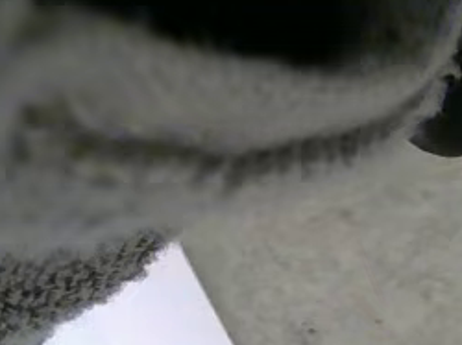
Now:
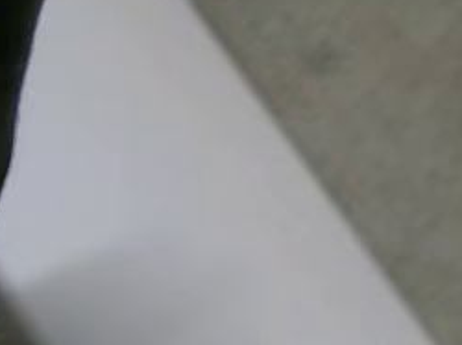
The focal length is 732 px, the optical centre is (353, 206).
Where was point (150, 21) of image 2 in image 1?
[148, 294]
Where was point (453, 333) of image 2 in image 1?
out of view
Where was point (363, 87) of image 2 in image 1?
out of view
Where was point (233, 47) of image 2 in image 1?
[225, 311]
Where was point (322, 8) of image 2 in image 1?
[309, 287]
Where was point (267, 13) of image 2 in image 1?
[259, 285]
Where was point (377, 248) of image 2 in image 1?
out of view
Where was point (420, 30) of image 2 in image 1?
[397, 319]
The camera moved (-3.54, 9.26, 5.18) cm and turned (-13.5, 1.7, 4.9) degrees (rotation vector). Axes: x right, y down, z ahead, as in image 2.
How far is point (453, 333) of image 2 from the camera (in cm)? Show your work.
Same point in image 1: out of view, so can't triangulate
Estimated depth ≈ 67.4 cm
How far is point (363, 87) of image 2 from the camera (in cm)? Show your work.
Same point in image 1: out of view, so can't triangulate
Estimated depth ≈ 64.9 cm
